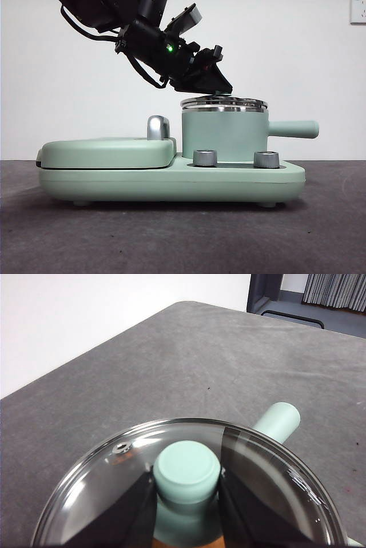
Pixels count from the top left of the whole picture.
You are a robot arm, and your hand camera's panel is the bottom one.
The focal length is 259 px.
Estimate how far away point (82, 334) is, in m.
0.537
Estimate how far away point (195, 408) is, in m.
0.427
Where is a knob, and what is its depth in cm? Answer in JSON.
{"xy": [187, 472], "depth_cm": 11.1}
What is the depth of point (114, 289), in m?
0.568
